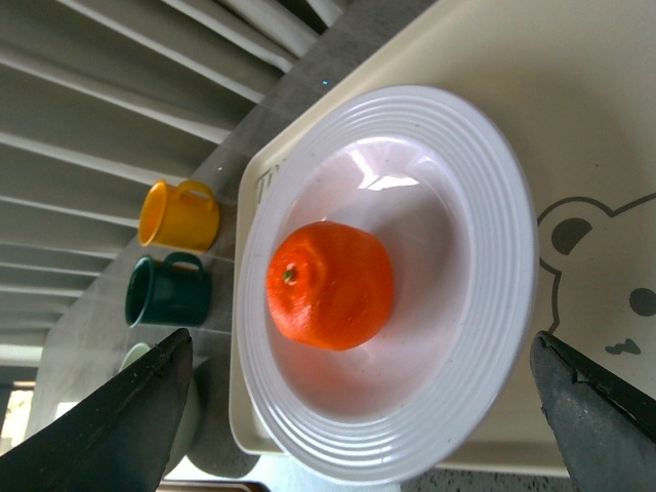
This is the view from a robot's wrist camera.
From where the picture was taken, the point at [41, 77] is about 394 mm away.
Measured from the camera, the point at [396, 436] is 191 mm away.
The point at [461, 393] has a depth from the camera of 168 mm.
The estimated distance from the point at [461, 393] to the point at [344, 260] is 84 mm.
